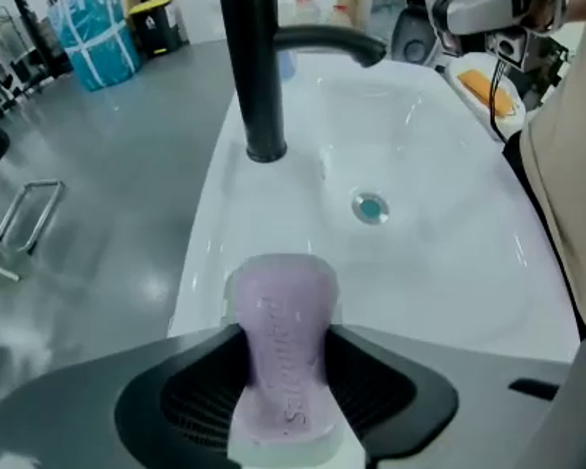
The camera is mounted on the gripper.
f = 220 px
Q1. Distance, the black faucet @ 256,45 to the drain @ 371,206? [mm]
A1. 253

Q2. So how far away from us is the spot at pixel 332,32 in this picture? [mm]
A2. 118

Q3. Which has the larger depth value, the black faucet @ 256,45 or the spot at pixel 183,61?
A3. spot at pixel 183,61

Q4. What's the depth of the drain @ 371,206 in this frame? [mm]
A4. 311

